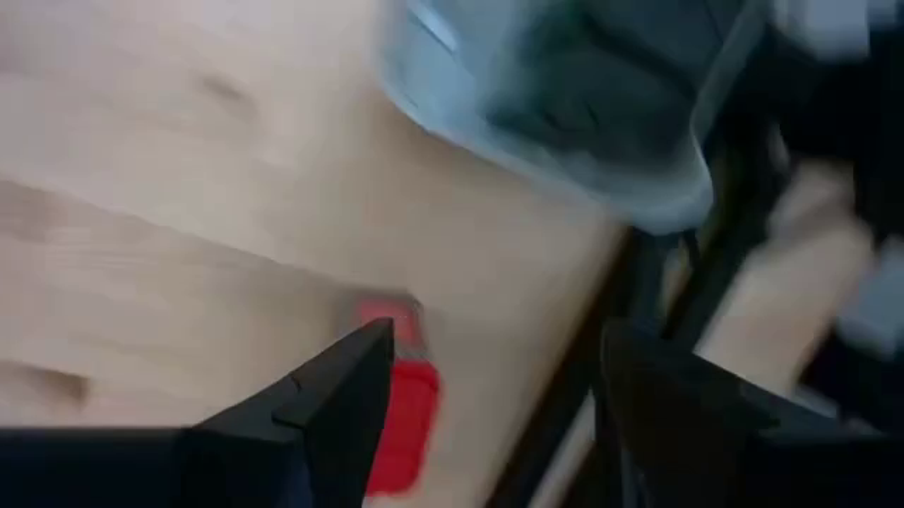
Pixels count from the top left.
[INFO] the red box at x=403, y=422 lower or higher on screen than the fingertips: lower
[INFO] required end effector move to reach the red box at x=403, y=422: 3.1 centimeters left; 7.4 centimeters down; 5.5 centimeters forward
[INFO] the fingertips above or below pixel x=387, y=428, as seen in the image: above
